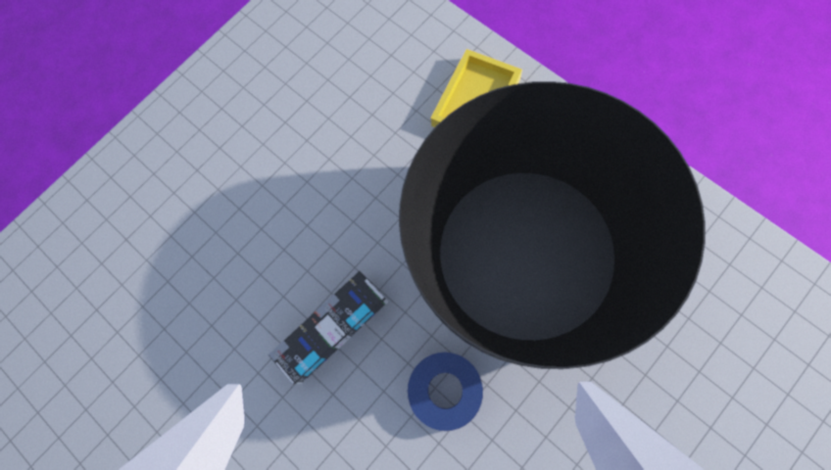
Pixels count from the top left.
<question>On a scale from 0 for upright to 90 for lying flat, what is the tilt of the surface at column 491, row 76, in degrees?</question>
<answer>89°</answer>
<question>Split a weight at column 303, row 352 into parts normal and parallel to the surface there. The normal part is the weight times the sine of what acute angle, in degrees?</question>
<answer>90°</answer>
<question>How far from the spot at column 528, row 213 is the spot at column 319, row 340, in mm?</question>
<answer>241 millimetres</answer>
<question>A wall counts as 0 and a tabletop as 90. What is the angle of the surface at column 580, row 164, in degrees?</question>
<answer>22°</answer>
